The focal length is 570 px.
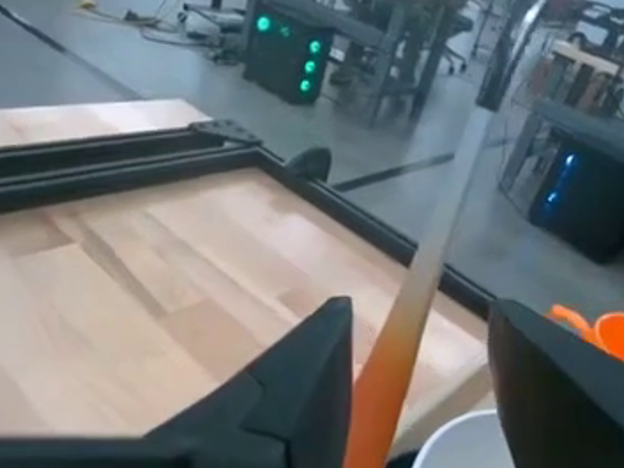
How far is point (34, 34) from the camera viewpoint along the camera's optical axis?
3.30 meters

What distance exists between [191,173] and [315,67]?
9.815ft

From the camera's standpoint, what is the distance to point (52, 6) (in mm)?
3797

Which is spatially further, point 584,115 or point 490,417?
point 584,115

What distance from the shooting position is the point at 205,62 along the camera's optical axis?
12.251 ft

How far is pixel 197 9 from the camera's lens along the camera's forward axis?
4.12 metres

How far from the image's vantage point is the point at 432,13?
3422 mm

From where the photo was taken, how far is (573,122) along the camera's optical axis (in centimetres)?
274.5

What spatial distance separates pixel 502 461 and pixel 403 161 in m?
2.92

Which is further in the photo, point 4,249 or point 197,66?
point 197,66

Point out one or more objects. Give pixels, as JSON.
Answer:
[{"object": "orange-handled utensil", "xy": [412, 317]}]

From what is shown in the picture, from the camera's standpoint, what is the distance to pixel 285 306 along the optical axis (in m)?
0.46

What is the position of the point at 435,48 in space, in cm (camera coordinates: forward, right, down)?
(351.6, 77.8, -115.7)

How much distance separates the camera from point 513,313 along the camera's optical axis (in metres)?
0.10

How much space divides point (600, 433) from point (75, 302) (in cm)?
39.5

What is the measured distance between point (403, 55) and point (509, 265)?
173.7 centimetres

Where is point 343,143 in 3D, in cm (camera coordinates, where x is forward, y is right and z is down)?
(314.1, 18.3, -49.3)
